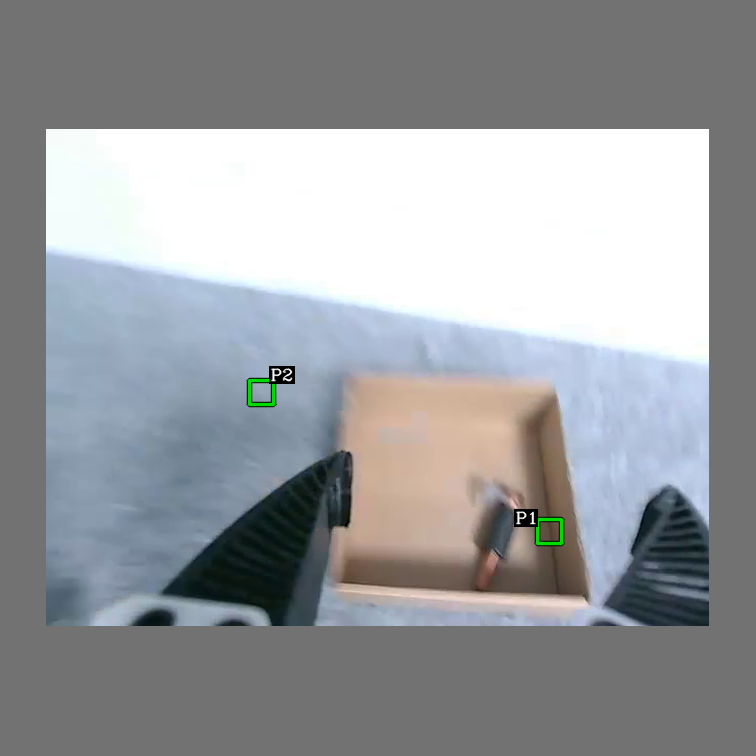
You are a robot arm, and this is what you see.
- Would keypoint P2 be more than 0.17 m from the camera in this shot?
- yes
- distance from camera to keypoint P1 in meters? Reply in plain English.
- The camera depth at keypoint P1 is 0.350 m.
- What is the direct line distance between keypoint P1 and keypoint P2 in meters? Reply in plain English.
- The estimated distance from keypoint P2 to keypoint P1 is 0.263 m.
